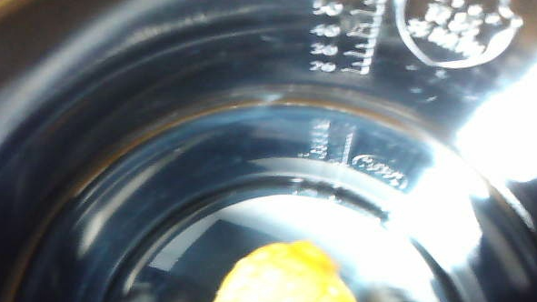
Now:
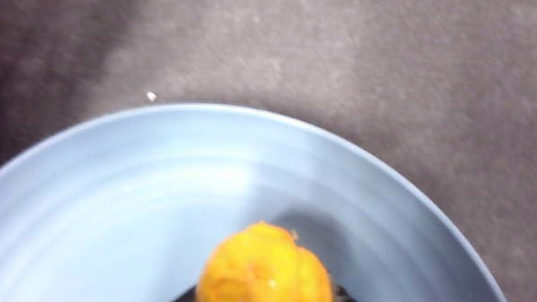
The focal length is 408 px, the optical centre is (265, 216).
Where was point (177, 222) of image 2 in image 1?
out of view
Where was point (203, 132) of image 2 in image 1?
out of view
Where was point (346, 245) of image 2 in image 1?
out of view
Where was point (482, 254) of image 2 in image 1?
out of view
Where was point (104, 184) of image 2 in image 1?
out of view
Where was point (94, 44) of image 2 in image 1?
out of view
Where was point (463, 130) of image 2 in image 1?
out of view
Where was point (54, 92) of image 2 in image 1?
out of view
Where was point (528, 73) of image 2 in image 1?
out of view
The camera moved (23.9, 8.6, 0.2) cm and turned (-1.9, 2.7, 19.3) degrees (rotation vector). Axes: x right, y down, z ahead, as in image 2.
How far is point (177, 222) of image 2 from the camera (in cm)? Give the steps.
Match in image 1: out of view, so can't triangulate
Depth ≈ 13.5 cm
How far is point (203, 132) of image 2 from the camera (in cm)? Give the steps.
Match in image 1: out of view, so can't triangulate
Depth ≈ 12.6 cm
